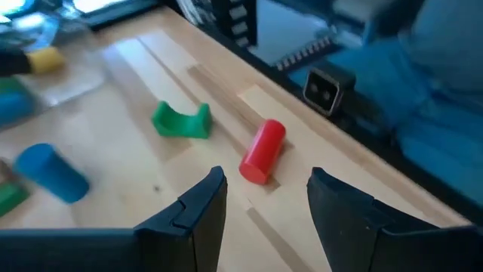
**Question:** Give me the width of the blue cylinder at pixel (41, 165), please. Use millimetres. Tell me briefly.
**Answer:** I'd estimate 30 mm.

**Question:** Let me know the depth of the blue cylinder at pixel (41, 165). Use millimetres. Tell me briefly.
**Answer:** 199 mm or so.

